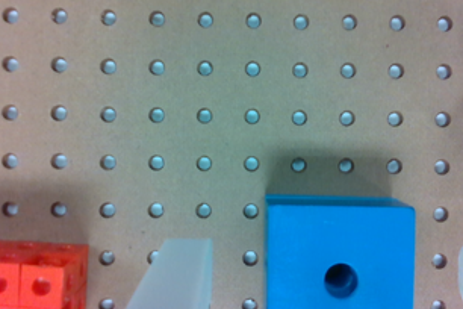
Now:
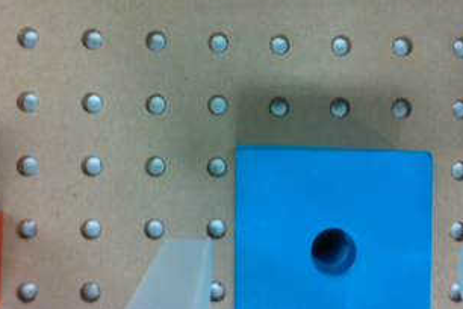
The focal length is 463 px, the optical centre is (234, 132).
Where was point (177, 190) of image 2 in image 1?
[220, 229]
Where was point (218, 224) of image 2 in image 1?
[252, 254]
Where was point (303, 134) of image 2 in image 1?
[317, 186]
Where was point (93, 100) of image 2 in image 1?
[156, 160]
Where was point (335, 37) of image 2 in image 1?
[342, 111]
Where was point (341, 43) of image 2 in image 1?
[347, 115]
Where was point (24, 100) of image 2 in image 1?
[105, 160]
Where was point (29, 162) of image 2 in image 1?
[108, 207]
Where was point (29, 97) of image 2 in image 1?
[108, 158]
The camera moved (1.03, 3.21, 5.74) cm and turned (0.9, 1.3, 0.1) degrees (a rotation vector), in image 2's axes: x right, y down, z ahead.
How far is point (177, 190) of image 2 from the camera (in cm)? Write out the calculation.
Same point in image 1: (220, 229)
Lens distortion: small
Corrected for the turn = (220, 229) rotated by (-0.9, -1.3, -0.1) degrees = (210, 237)
Parallax in y = 237 − 190 = 47 px
Pixels from centre = 237 − 132 = 105 px
Depth = (focal length × move down − pixels from centre × move ahead) ÷ parallax = (463 × 3.21 − 105 × 5.74) ÷ 47 = (1486.23 − 602.7) ÷ 47 = 883.53 ÷ 47 = 18.8 cm
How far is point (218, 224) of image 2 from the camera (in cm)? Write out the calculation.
Same point in image 1: (252, 254)
Lens distortion: small
Corrected for the turn = (252, 254) rotated by (-0.9, -1.3, -0.1) degrees = (242, 262)
Parallax in y = 262 − 224 = 38 px
Pixels from centre = 262 − 132 = 130 px
Depth = (focal length × move down − pixels from centre × move ahead) ÷ parallax = (463 × 3.21 − 130 × 5.74) ÷ 38 = (1486.23 − 746.2) ÷ 38 = 740.03 ÷ 38 = 19.5 cm
